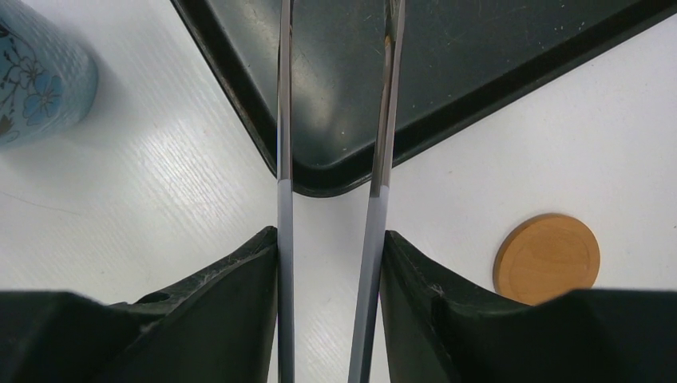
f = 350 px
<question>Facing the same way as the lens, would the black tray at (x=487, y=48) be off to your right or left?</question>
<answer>right</answer>
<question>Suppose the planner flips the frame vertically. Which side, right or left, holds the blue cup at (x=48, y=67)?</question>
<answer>left</answer>
